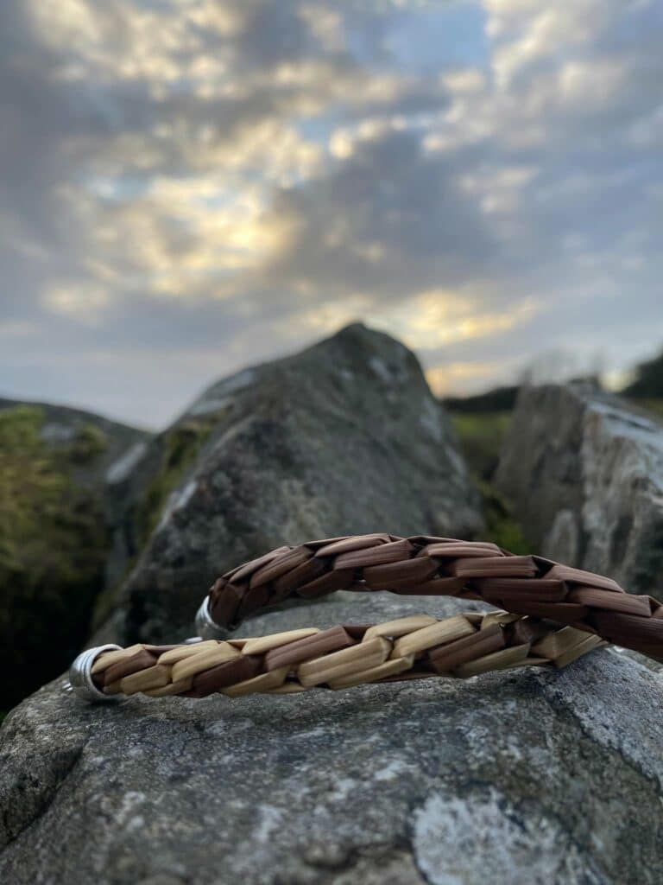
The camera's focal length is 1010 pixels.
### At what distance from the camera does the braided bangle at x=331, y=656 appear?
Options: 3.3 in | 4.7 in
4.7 in

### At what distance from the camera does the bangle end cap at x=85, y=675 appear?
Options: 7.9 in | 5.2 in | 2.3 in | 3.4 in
5.2 in

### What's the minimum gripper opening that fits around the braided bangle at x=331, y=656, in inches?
0.3 in

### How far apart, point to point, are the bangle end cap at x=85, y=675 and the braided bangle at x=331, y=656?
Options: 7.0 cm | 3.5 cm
3.5 cm

